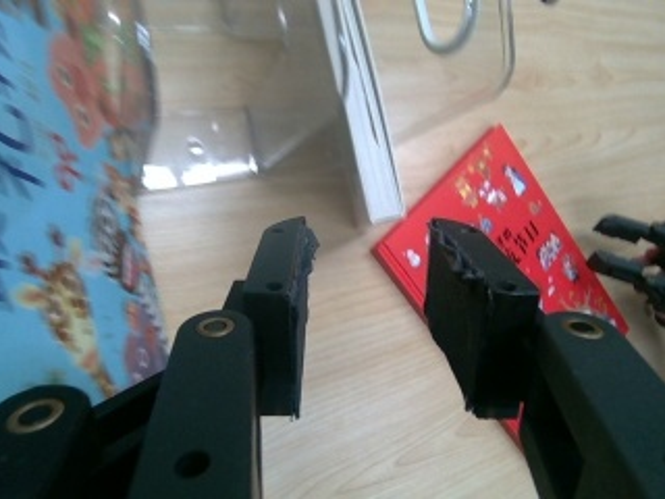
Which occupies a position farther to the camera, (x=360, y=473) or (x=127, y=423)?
(x=360, y=473)

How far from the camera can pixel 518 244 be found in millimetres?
389

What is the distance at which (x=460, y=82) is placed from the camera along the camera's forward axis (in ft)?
0.793

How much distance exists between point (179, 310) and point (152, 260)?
3.4 cm

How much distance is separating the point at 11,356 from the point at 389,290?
25.4cm

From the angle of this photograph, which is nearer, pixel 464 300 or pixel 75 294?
pixel 464 300

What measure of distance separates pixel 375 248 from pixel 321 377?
9.8cm

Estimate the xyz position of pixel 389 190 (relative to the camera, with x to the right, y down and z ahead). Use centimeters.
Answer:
(2.5, -2.6, 19.9)

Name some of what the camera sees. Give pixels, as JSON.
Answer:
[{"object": "clear plastic stand", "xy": [227, 136]}]

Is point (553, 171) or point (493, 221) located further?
point (553, 171)

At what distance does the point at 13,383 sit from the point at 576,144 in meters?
0.498

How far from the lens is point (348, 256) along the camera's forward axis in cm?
32.5

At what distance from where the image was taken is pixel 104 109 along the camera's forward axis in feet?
0.782

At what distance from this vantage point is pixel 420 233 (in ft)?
1.127

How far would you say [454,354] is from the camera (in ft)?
0.298

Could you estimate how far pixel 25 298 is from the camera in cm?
13.2

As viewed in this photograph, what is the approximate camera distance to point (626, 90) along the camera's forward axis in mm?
512

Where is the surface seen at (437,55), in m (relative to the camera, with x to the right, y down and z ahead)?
(0.058, -0.108, 0.252)
